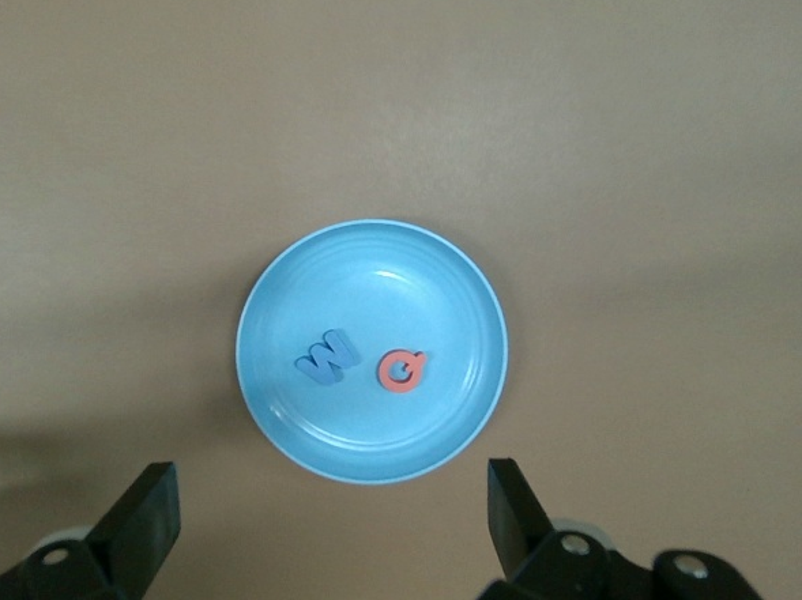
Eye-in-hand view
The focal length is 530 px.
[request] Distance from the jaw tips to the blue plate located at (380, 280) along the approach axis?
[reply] 23.8 centimeters.
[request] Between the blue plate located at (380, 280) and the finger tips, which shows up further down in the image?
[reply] The finger tips.
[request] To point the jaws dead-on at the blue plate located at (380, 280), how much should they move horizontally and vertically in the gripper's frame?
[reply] 2.2 centimeters right, 2.9 centimeters up.
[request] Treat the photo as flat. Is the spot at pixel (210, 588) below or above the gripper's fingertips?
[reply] Below.
